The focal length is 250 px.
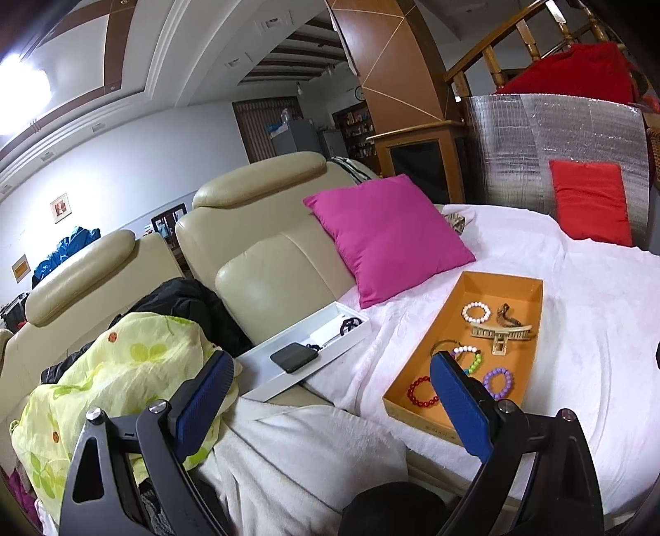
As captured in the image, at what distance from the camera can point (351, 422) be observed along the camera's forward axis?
393mm

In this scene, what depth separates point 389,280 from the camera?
0.627m

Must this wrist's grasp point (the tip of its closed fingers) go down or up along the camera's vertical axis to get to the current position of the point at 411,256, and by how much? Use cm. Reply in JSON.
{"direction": "up", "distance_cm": 10.4}

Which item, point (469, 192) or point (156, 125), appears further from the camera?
point (156, 125)

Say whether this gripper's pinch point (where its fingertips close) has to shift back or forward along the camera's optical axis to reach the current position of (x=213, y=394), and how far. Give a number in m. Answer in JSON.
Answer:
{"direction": "back", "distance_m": 0.042}

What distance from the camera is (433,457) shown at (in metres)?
0.326

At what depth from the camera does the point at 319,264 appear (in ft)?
2.265

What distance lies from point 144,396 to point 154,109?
4451mm

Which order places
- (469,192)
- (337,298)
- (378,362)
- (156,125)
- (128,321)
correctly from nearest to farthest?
(128,321) → (378,362) → (337,298) → (469,192) → (156,125)

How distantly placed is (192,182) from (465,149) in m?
3.848

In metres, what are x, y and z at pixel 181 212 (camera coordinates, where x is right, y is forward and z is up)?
(-1.420, 2.074, 0.684)

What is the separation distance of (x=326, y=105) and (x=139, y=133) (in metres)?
3.930

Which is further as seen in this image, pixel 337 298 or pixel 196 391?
pixel 337 298

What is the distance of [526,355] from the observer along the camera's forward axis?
0.334 meters

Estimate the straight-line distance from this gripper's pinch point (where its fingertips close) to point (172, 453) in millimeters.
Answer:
94

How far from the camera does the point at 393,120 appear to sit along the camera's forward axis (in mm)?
1005

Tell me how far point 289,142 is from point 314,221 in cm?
399.2

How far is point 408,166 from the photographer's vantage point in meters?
1.102

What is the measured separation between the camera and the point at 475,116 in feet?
2.829

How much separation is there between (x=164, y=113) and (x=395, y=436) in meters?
4.743

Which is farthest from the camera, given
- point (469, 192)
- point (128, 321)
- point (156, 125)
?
point (156, 125)

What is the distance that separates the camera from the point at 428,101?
0.838m

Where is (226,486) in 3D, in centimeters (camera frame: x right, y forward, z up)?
(-15.5, 26.6, -30.6)

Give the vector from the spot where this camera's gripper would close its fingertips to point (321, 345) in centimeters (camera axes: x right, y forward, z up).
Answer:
(-1.9, 43.2, -10.5)

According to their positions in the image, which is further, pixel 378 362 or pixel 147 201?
pixel 147 201

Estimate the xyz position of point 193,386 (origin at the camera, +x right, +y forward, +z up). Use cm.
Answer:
(-5.3, 8.2, -4.0)

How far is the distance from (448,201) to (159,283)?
1222 mm
